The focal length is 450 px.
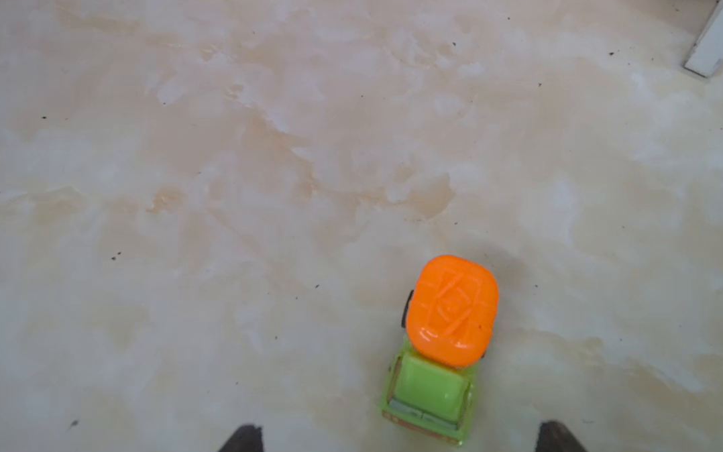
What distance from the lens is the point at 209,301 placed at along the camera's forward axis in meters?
0.181

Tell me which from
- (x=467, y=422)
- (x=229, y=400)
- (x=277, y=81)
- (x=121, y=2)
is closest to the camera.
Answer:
(x=467, y=422)

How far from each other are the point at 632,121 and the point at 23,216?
0.266m

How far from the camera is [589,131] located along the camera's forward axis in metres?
0.185

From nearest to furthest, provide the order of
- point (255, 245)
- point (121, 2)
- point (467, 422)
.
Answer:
point (467, 422), point (255, 245), point (121, 2)

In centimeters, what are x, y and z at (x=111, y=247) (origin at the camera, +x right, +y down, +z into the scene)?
(-10.1, 0.7, 19.5)

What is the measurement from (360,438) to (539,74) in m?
0.162

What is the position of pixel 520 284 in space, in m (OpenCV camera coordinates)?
(0.060, 0.020, 0.167)

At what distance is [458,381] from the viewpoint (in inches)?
5.12

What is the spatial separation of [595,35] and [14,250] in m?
0.273

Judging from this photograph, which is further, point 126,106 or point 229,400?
point 126,106

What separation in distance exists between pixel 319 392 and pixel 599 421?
0.094 meters

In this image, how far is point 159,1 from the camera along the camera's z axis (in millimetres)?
246

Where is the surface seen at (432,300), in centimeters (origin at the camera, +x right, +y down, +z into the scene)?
(2.2, 2.0, 13.3)

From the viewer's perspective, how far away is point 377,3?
0.745 ft

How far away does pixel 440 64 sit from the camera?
0.208 m

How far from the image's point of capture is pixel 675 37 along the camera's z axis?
0.196m

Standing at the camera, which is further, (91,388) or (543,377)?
(91,388)

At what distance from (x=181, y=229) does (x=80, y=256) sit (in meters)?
0.042

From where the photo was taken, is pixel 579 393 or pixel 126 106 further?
pixel 126 106

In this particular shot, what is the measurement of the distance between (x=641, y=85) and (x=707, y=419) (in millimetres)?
128

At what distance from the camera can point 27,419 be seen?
17.5cm

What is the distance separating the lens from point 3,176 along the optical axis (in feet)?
0.708
